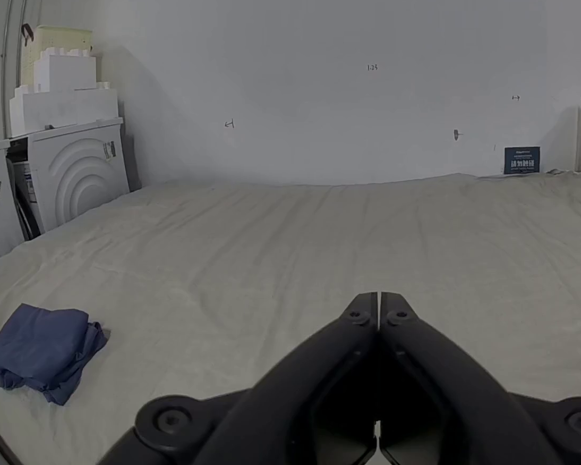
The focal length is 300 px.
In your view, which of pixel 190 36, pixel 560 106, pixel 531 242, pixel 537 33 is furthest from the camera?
pixel 190 36

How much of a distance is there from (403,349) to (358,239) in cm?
61.1

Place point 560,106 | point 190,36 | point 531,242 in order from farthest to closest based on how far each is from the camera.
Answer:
point 190,36 → point 560,106 → point 531,242

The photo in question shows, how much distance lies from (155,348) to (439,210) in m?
0.74

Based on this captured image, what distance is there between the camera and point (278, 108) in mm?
1189

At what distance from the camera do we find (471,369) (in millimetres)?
63

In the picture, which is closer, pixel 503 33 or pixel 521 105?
pixel 503 33

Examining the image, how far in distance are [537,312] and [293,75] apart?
115.0 centimetres

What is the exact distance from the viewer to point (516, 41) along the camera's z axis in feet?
2.53

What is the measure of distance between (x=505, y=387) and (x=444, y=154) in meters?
1.02

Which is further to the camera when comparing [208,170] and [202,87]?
[208,170]

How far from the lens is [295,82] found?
112.3cm

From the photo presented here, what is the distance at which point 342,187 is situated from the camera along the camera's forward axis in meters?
1.10

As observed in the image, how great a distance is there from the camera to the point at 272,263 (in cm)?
62.9

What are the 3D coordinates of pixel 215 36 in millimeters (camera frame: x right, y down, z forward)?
(-389, -827, 1138)

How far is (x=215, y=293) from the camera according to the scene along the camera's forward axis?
1.795ft

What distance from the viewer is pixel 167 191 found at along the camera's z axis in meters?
1.27

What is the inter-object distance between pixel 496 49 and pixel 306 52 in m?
0.79

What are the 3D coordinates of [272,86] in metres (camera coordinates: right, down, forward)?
(-0.100, -0.592, 1.157)

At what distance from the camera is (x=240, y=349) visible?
0.42 metres

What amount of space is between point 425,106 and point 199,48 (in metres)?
1.04

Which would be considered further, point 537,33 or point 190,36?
point 190,36

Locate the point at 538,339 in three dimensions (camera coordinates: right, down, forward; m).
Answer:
(0.315, 0.170, 0.302)
